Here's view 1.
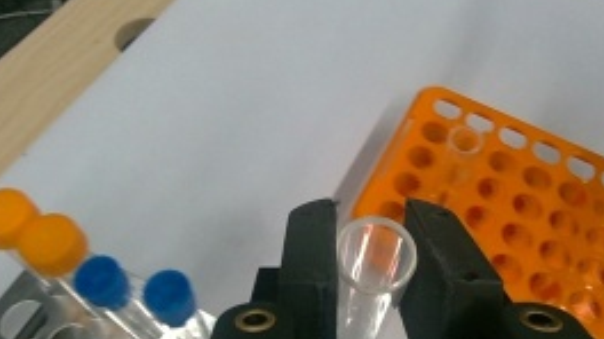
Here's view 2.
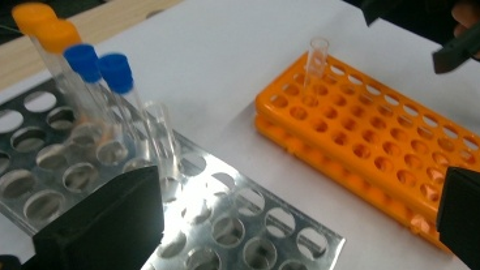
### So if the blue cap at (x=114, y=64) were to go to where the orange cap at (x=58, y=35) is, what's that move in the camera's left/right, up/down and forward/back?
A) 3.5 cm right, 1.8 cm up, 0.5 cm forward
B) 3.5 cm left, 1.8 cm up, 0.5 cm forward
B) 3.5 cm left, 1.8 cm up, 0.5 cm forward

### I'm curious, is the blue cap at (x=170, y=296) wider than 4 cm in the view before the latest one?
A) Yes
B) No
B) No

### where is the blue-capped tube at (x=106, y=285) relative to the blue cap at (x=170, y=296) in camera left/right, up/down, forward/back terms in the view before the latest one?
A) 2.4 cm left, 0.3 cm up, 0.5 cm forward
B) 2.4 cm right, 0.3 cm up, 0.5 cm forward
A) 2.4 cm left, 0.3 cm up, 0.5 cm forward

